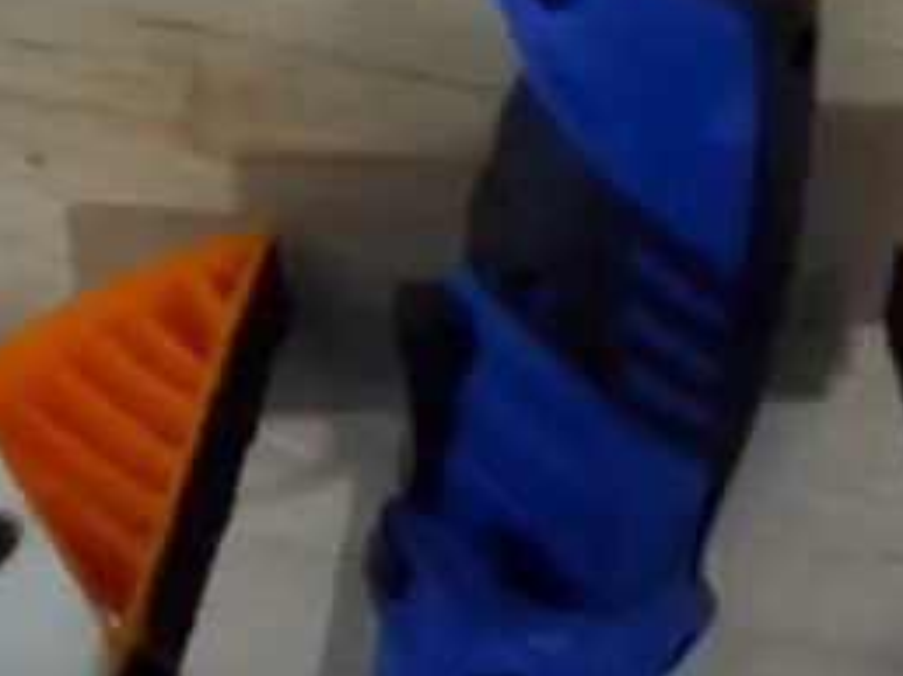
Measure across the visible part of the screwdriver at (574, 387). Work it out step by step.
True size ≈ 5.2 cm
Edge pixels: (403, 348), (751, 429)
Size in pixels = √((751 − 403)² + (429 − 348)²) = 357 px
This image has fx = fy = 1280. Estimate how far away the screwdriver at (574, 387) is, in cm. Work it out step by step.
Distance = focal length × true size ÷ size in pixels = 1280 × 5.2 ÷ 357 = 18.6 cm
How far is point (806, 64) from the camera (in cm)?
17.0
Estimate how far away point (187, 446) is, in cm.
16.3
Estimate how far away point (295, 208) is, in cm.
20.1
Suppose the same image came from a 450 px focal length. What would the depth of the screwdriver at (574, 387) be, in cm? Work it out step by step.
Distance = focal length × true size ÷ size in pixels = 450 × 5.2 ÷ 357 = 6.6 cm
